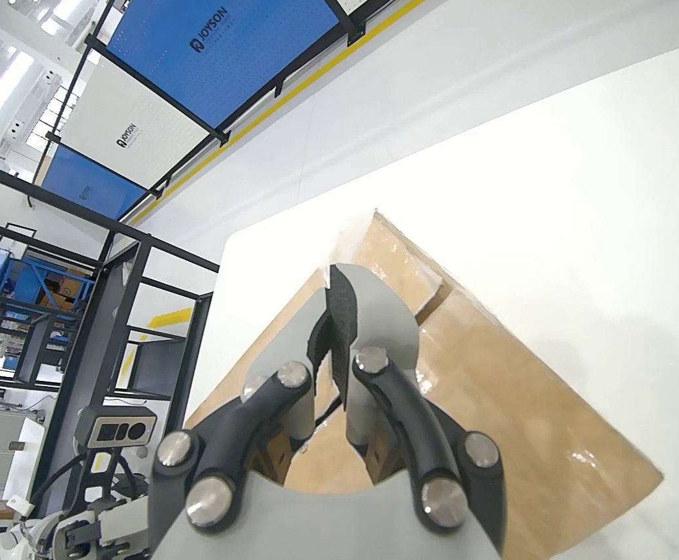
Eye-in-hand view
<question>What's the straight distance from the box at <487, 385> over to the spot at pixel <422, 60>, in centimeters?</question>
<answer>The box at <487, 385> and the spot at pixel <422, 60> sit about 167 centimeters from each other.</answer>
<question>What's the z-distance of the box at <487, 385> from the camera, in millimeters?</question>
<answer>The camera sees the box at <487, 385> at a depth of 160 millimeters.</answer>
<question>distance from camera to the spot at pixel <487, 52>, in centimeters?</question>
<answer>The depth of the spot at pixel <487, 52> is 119 centimeters.</answer>
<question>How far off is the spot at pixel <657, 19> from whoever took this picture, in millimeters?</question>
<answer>Along the camera's viewing axis, the spot at pixel <657, 19> is 831 millimeters out.</answer>
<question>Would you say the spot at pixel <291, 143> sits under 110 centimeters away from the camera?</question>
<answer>no</answer>
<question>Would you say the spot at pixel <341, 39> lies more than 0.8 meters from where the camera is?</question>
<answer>yes</answer>
